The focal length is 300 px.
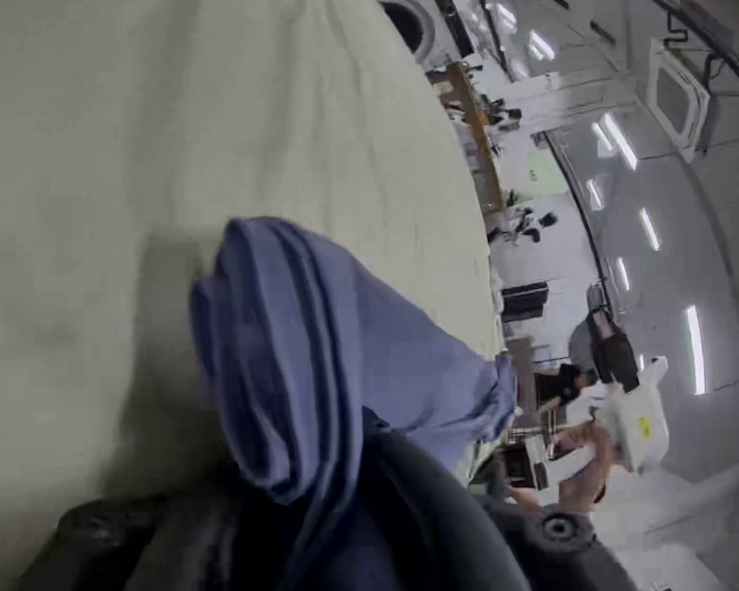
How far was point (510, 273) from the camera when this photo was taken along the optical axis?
4814mm

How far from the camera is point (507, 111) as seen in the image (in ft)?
12.135

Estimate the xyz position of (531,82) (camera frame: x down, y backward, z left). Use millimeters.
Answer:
(-4501, -4961, -3767)

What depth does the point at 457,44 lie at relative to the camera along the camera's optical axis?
112.6 cm

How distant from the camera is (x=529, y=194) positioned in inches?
182.29

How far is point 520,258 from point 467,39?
13.621 ft

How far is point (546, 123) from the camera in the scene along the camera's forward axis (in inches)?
222.24

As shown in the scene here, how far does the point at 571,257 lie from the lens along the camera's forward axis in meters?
4.574

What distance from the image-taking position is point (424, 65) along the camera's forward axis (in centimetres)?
125.0

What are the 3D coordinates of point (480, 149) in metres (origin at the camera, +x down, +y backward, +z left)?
(-0.981, -1.857, -0.798)

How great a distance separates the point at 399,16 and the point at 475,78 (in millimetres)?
6429

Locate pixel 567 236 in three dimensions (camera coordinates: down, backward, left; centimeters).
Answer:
(-94.8, -457.7, -351.1)

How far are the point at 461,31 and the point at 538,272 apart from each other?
444.2 centimetres

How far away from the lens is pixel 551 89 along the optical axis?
493.6 centimetres

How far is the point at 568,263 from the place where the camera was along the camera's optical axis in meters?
4.574
